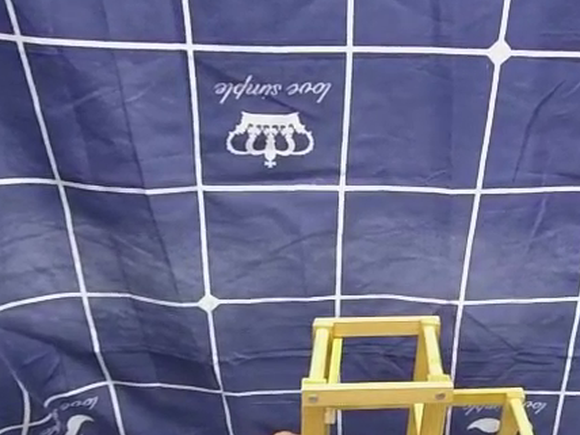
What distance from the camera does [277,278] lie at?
751 millimetres

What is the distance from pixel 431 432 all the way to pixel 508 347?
10.73 inches

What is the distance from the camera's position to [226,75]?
0.672 m

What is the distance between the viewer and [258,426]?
2.932 feet

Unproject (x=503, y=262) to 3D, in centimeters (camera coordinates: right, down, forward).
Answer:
(24.9, 5.5, 70.7)

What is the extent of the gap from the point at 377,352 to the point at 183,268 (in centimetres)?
26.1

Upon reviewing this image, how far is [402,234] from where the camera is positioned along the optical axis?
722 mm

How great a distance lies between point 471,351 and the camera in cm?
75.0

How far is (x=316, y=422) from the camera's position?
0.513 m

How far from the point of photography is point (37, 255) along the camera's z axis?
787mm

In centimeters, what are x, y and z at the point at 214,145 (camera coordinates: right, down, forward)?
(-7.4, -8.1, 70.7)

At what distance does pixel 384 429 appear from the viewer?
2.827 feet

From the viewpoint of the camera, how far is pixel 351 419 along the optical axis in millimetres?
847

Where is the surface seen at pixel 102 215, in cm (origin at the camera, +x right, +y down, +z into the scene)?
(-19.7, 0.3, 75.1)
